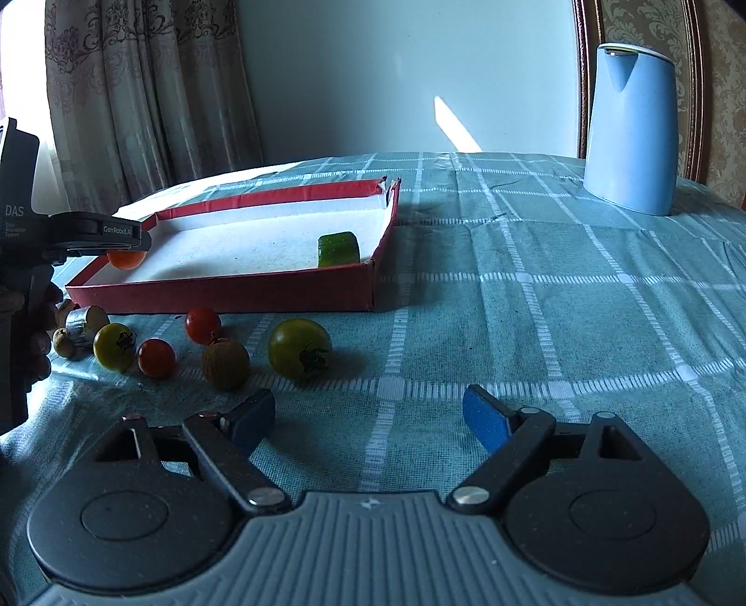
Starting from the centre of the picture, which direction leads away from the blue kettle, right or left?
Left
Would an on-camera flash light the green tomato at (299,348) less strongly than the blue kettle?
No
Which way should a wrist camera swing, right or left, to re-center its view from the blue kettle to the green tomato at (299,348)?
Left
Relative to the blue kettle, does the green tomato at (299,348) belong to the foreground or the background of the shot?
The foreground
